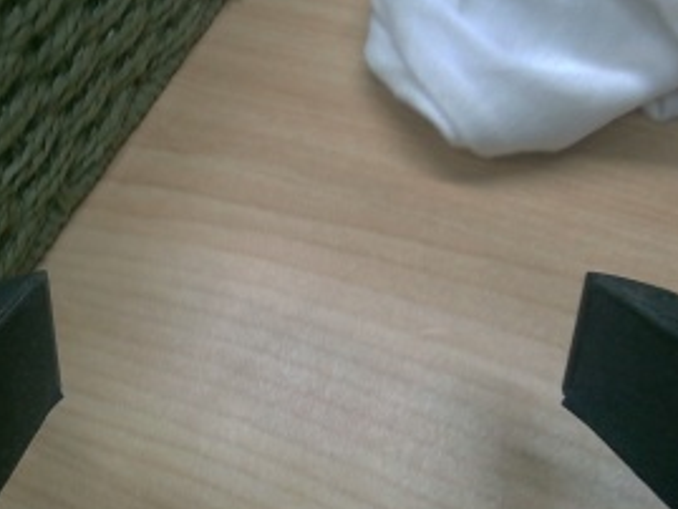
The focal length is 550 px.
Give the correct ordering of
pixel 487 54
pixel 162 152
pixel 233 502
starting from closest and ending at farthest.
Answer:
pixel 233 502 < pixel 487 54 < pixel 162 152

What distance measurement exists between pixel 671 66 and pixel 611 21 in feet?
0.06

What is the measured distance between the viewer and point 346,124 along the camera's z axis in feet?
0.54

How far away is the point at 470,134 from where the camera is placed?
0.459 feet

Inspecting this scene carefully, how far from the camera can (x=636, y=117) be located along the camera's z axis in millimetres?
163

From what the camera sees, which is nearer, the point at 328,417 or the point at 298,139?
the point at 328,417

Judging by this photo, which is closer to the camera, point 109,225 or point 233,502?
point 233,502

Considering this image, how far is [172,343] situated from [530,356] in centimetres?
8.4

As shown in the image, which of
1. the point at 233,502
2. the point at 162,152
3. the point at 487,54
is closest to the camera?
the point at 233,502

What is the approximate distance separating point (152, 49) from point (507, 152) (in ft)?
0.35

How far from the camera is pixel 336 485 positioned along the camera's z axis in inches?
4.61

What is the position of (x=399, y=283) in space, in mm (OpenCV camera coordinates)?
(14, 7, 139)

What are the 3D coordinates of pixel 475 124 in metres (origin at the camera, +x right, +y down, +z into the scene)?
(0.032, -0.032, 0.139)

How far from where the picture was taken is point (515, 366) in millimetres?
130

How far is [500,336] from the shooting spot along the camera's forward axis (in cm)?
13.3

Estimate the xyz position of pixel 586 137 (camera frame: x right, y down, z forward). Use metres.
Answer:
(0.067, -0.032, 0.160)

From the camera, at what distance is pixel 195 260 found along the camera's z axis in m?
0.14

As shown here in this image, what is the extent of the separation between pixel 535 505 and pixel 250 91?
134mm

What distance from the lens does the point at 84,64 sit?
0.14 m

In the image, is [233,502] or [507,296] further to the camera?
[507,296]

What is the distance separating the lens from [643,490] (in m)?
0.12

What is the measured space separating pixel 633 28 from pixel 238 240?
105 mm

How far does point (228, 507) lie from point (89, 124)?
105 mm
